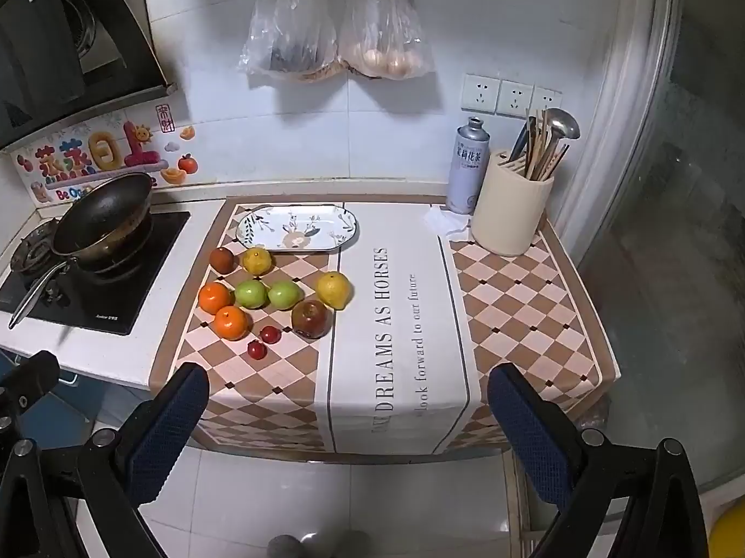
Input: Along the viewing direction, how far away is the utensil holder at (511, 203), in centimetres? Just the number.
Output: 62.6
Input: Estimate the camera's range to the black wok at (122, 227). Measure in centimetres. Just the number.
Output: 59.7
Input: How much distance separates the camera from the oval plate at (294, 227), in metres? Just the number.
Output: 0.787
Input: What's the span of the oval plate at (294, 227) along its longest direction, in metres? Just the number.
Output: 0.283
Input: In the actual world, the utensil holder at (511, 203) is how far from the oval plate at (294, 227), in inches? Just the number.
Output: 19.4
